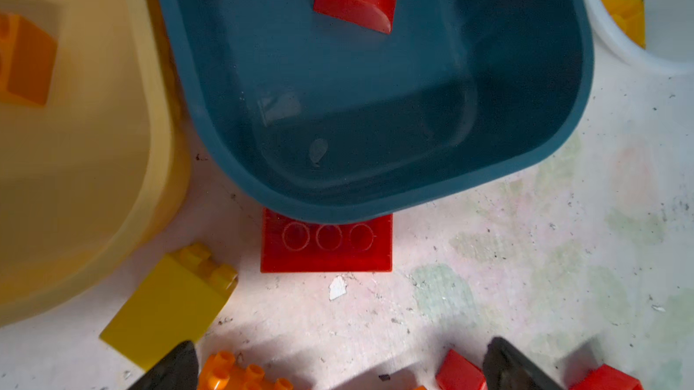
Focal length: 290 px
For alignment with the yellow tub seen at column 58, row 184, what lateral step should the arm take? Roughly is fine. Say it as you would aloud. Left five inches
Estimate the camera's range to the yellow tub. Roughly is fine. Say it as you would aloud. Five inches
Need the vertical delta between the gripper's pointing axis and the yellow tub in end-effector coordinates. Roughly is fine. Say it as you would aloud. Up one inch
